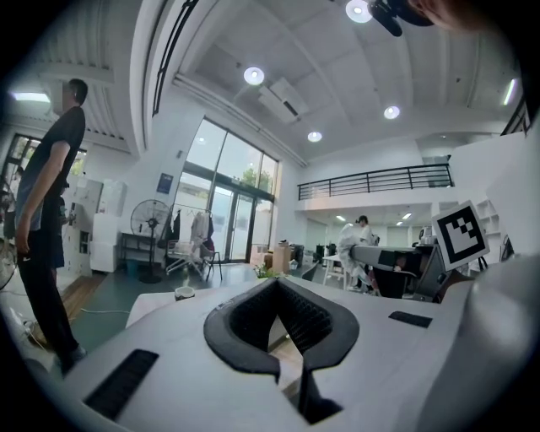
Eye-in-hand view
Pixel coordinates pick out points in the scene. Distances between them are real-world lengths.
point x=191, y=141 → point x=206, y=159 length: 0.72 metres
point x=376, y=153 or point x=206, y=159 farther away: Point x=376, y=153
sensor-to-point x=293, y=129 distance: 5.15 metres
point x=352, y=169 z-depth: 4.69 metres
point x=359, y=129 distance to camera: 4.25 metres
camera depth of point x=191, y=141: 2.94 metres
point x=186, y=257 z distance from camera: 2.36 metres
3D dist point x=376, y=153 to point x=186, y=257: 7.24 metres
